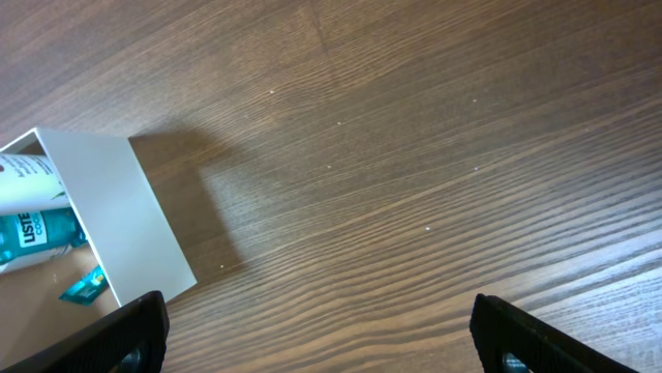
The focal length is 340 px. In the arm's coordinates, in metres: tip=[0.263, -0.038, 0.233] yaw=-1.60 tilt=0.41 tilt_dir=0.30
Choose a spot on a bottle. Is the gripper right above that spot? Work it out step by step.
Bottle: pixel (31, 185)
Where the gripper would land: (363, 211)
Gap right in the picture ≈ -0.265 m
Gap up in the picture ≈ 0.027 m
Picture right, in the arm's axes = (cos(yaw), sin(yaw)) = (cos(-1.60), sin(-1.60)) = (-0.029, -1.000)
Picture up, in the arm's axes = (-sin(yaw), cos(yaw)) = (1.000, -0.029)
Move = gap right × picture right + gap up × picture up = -0.265 × (-0.029, -1.000) + 0.027 × (1.000, -0.029) = (0.035, 0.264) m
New position = tip + move = (0.263, -0.038) + (0.035, 0.264) = (0.298, 0.226) m
Distance to move = √(0.035² + 0.264²) = 0.266 m
Lined up (within 0.02 m)? 0.266 ≥ 0.02, so no
